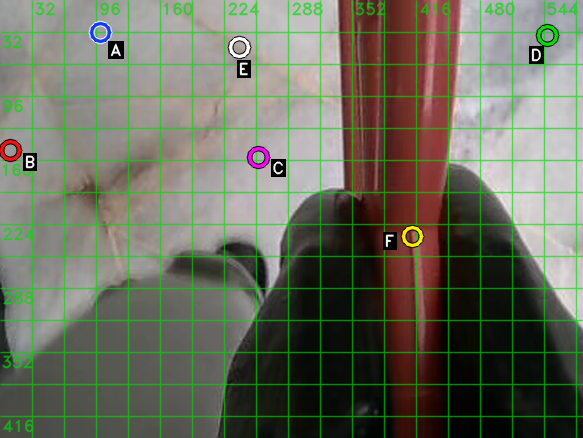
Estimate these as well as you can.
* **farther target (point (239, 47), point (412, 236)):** Point (239, 47)
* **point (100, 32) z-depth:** 631 mm
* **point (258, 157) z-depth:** 632 mm
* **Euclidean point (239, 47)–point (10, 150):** 263 mm
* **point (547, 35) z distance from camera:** 654 mm
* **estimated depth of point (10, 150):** 626 mm
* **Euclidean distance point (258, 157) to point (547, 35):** 345 mm
